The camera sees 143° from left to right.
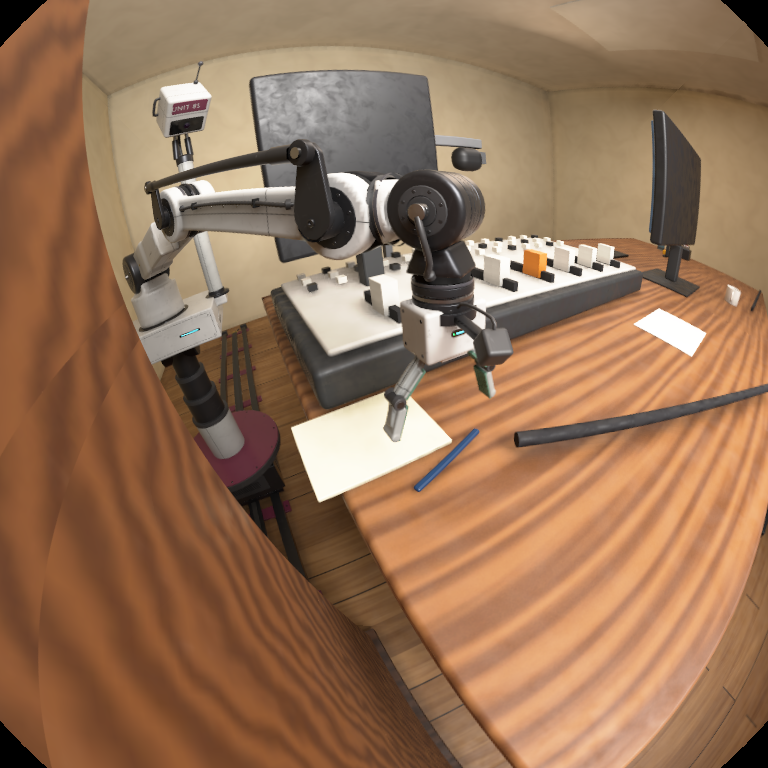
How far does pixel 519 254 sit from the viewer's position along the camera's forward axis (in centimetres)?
102.1

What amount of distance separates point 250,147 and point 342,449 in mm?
3202

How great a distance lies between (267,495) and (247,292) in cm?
244.8

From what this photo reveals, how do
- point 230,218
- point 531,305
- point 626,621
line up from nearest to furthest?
point 626,621 < point 230,218 < point 531,305

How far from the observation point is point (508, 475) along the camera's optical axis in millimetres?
400

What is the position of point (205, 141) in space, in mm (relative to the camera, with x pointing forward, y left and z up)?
(1939, 1706, 2318)

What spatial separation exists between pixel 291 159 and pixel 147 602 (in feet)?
1.009

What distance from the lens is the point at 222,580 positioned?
13.6 cm

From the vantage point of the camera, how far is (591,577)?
0.253 m

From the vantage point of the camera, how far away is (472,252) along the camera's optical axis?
3.495 feet

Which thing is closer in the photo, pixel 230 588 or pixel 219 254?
pixel 230 588

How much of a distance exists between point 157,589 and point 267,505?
131.8cm

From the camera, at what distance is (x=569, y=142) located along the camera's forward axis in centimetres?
318.1

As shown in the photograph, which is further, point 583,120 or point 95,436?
point 583,120

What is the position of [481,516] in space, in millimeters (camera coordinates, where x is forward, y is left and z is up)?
(356, -125, -169)

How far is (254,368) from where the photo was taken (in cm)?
221.6

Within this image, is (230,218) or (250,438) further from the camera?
(250,438)

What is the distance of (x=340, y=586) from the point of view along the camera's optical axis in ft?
3.020

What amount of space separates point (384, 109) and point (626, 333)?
0.899m

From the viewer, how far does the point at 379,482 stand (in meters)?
0.421

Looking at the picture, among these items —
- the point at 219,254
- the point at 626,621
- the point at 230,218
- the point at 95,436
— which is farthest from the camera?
the point at 219,254

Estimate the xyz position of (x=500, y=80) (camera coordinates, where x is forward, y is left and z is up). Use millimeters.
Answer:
(2603, -1648, 4293)

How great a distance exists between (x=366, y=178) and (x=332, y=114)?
0.525 m
